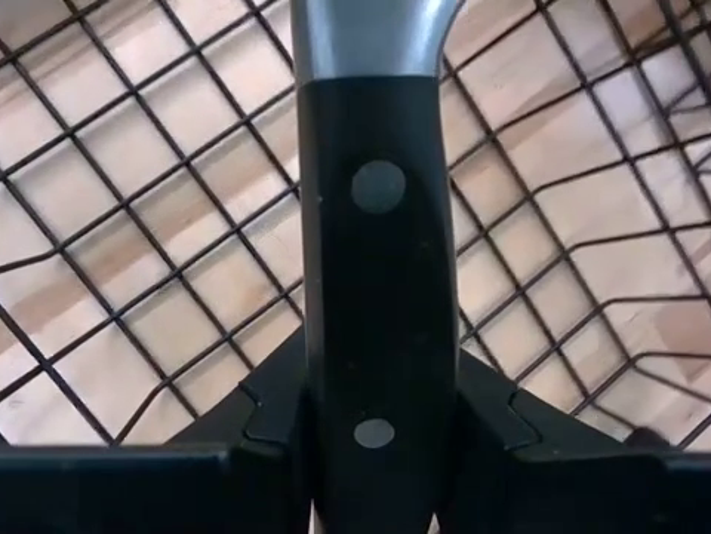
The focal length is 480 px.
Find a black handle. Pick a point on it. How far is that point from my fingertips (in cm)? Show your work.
Where the fingertips would meet: pixel (361, 355), depth ≈ 11.0 cm
Black handle: pixel (375, 198), depth ≈ 5.7 cm
Forward = object depth − fingertip depth = 5.7 − 11.0 = -5.3 cm
Right of the fingertips ≈ -0.3 cm
Down from the fingertips ≈ -2.8 cm
Straight-line distance = √(forward² + right² + down²) = √((-5.3)² + (-0.3)² + (-2.8)²) = 6.0 cm
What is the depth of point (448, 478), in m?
0.075
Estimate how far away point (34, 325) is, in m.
0.150
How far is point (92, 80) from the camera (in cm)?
15.0
